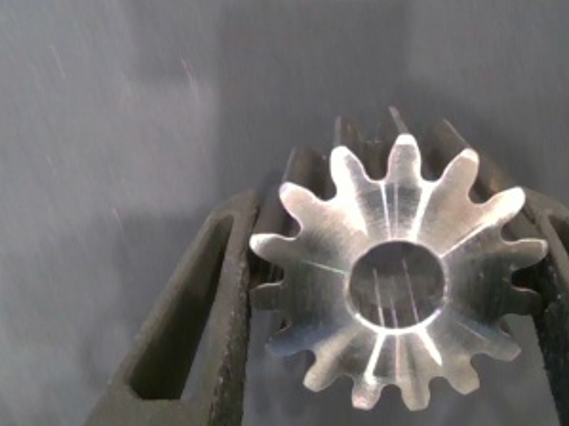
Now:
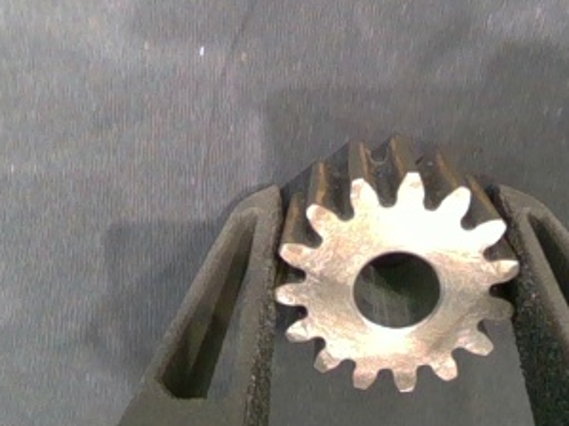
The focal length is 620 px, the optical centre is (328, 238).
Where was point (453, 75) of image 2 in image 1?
out of view
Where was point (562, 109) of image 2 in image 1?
[60, 383]
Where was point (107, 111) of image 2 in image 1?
out of view
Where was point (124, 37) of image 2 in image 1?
out of view
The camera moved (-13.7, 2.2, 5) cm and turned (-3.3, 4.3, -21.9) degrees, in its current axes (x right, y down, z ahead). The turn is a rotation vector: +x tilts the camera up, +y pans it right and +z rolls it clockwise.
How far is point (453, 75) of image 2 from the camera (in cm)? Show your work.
Match in image 1: out of view, so can't triangulate
Depth by eye ≈ 11.2 cm
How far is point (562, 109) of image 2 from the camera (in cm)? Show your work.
Match in image 1: (60, 383)
Lens distortion: small
Without the rotation = (60, 383) rotated by (3.3, -4.3, 21.9) degrees = (-24, 229)
Parallax in x = -24 - 562 = -586 px
Pixels from centre = -24 - 328 = -352 px
Depth = (focal length × move right - pixels from centre × move ahead) / parallax = (620 × (-13.7) - (-352) × 5) / (-586) = (-8494 - (-1760)) / (-586) = -6734 / (-586) = 11.5 cm
